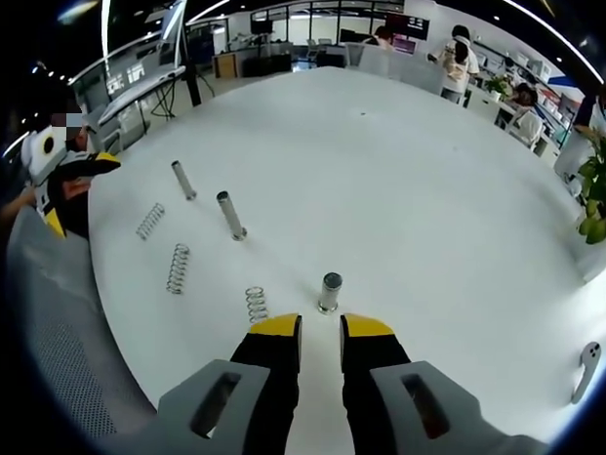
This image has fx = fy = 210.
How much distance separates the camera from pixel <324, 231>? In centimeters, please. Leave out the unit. 21
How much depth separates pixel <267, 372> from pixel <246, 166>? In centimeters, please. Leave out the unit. 23
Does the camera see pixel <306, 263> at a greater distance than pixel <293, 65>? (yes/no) no
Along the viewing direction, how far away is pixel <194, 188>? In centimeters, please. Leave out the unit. 26
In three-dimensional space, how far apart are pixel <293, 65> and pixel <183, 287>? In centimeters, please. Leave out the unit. 593
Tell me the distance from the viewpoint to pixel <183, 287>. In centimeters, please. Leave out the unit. 18
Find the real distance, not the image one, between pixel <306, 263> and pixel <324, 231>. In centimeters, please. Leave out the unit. 4
